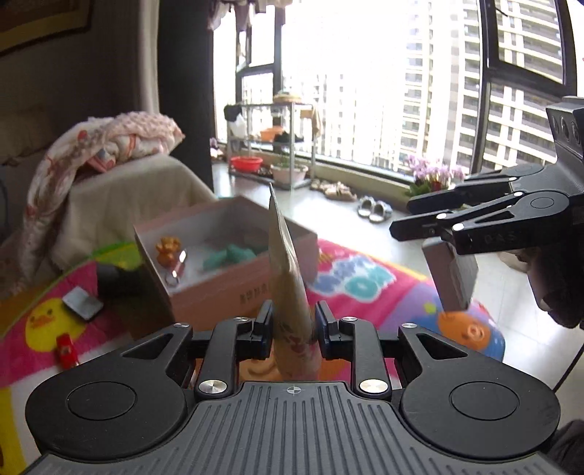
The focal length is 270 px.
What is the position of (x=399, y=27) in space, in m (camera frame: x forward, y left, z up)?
(1.610, -0.887, 1.768)

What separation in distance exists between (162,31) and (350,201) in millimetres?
1774

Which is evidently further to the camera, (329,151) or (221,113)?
(221,113)

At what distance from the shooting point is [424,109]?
183.0 cm

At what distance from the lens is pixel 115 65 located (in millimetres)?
698

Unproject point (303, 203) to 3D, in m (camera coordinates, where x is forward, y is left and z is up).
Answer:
(2.115, -0.082, 0.296)

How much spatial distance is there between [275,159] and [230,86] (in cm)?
134.2

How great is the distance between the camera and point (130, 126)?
44.0 centimetres

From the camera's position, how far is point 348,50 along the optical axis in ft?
6.557

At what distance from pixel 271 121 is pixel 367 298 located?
270.4 cm

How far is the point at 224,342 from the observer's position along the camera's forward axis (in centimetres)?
8.2

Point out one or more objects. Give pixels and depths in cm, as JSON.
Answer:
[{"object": "small orange figurine", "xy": [168, 250], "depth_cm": 37.7}, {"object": "red lipstick-like stick", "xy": [176, 269], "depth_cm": 36.3}, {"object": "colourful cartoon play mat", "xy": [357, 281], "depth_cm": 36.8}, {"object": "cream plastic lotion tube", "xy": [288, 277], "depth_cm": 11.0}]

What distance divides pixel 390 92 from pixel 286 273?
2.394 meters

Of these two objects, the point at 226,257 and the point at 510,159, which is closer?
the point at 226,257

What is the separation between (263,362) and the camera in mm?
252

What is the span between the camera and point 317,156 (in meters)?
2.472

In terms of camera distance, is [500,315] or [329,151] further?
[329,151]

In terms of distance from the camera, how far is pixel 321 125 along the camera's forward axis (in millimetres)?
2278
